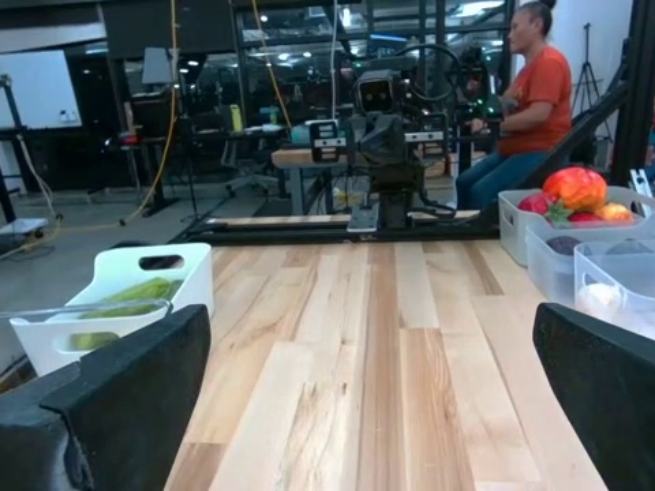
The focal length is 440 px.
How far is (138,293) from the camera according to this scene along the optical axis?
506 mm

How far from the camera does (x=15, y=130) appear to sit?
3592 mm

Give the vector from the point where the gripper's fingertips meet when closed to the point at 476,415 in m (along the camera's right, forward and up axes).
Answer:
(0.107, 0.236, -0.114)

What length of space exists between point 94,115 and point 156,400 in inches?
188.54

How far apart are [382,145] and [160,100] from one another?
379.0 centimetres

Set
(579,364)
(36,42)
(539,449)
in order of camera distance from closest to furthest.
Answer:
(579,364)
(539,449)
(36,42)

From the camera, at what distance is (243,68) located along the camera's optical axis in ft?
12.686

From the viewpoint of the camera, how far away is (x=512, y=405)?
352 mm

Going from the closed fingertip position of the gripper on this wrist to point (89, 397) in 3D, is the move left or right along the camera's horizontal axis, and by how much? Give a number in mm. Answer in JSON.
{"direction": "left", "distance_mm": 46}

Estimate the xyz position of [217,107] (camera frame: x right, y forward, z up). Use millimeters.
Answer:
(-968, 3916, 1222)

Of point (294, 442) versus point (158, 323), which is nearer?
point (158, 323)

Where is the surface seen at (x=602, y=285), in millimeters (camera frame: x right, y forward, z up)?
(264, 419, -39)

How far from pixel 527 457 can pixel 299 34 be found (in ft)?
13.782

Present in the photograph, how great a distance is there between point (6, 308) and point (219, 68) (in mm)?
2496

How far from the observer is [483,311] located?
504 millimetres

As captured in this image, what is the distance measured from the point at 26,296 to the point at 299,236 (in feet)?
9.166

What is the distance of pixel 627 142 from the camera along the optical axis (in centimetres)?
69.2

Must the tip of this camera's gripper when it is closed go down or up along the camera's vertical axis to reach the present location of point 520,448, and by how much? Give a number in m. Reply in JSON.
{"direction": "down", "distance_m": 0.124}

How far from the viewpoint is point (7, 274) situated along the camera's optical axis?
10.656ft

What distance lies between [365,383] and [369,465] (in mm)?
93

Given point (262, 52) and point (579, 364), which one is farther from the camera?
point (262, 52)

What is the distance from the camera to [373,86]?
572mm

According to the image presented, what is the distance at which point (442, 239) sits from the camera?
0.750 metres

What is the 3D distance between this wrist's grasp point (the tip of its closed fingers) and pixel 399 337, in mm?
370

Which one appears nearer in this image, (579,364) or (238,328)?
(579,364)

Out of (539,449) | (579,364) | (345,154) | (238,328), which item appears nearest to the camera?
(579,364)

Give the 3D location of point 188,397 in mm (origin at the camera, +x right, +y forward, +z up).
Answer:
(-30, 95, -33)
